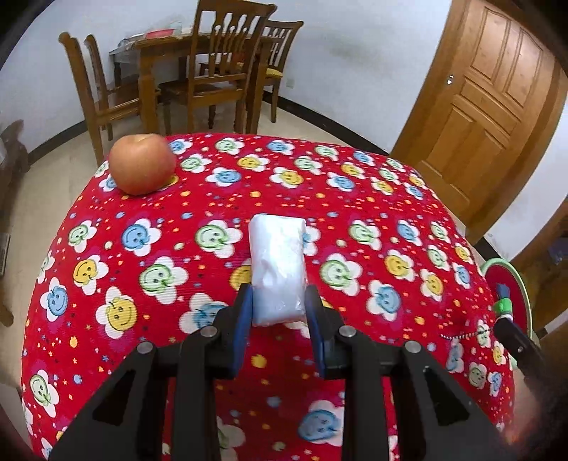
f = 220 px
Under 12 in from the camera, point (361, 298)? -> yes
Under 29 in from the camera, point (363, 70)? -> no
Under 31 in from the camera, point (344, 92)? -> no
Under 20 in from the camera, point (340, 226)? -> yes
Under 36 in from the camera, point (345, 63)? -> no
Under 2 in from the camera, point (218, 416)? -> no
